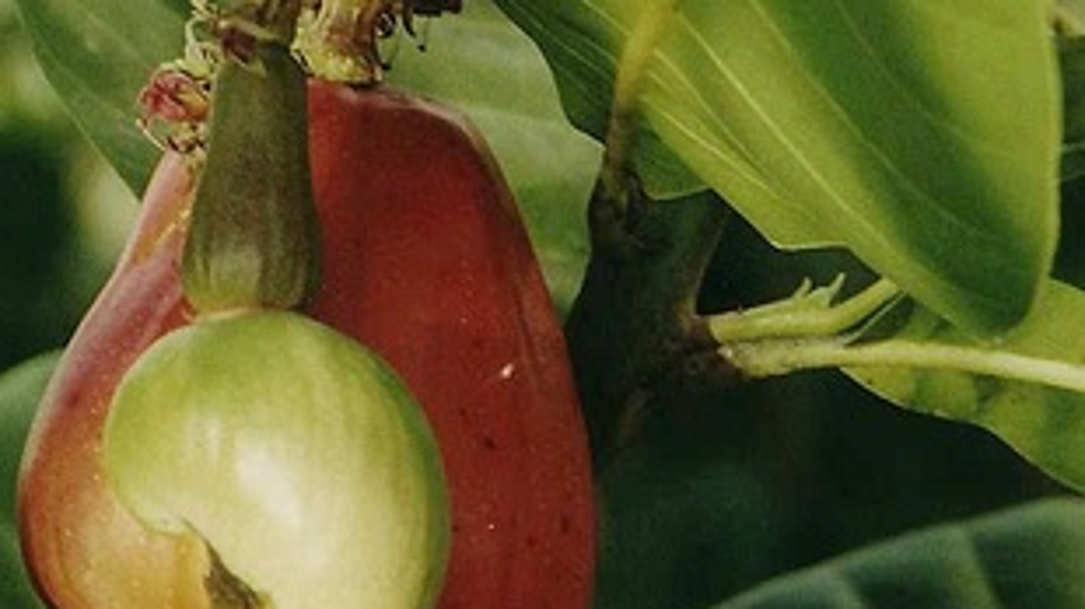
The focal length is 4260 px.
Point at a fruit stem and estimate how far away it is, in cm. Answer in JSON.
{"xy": [253, 194], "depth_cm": 40.0}
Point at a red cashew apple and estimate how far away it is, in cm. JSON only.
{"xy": [449, 355], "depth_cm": 42.1}
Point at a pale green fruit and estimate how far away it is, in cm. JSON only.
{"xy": [288, 495], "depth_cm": 38.4}
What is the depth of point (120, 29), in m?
0.511
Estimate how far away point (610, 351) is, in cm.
46.4
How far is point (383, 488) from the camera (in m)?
0.386
